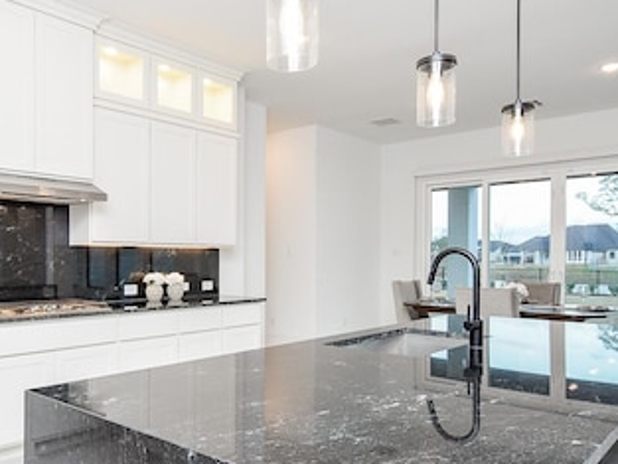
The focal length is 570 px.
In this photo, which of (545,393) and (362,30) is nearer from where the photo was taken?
(545,393)

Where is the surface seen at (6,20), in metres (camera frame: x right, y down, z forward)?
(-1.80, -1.25, 3.27)

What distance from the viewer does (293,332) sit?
6895 millimetres

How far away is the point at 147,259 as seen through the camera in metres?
4.56

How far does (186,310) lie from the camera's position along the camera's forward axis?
157 inches

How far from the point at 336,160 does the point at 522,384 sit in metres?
5.94

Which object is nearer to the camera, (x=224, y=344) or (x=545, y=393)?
(x=545, y=393)

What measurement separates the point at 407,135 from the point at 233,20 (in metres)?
4.21

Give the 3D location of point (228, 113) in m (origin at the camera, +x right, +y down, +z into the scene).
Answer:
(-0.72, -1.00, 4.90)

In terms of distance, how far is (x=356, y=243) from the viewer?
7.65m

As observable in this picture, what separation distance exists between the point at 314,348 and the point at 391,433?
97cm

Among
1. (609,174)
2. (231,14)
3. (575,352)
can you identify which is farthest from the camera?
(609,174)

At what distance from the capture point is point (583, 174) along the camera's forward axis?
276 inches

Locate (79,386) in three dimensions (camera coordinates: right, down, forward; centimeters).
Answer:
(-56, 38, 131)

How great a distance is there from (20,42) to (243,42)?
5.31 ft

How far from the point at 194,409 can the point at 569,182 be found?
681 centimetres

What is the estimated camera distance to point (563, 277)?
7021mm

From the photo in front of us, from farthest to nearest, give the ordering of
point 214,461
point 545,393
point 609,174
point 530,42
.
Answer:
1. point 609,174
2. point 530,42
3. point 545,393
4. point 214,461

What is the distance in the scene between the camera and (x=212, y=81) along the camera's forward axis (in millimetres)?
4745

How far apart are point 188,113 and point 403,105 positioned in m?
2.65

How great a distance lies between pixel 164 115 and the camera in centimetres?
427

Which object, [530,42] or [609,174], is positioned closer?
[530,42]

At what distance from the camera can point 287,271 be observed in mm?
7045
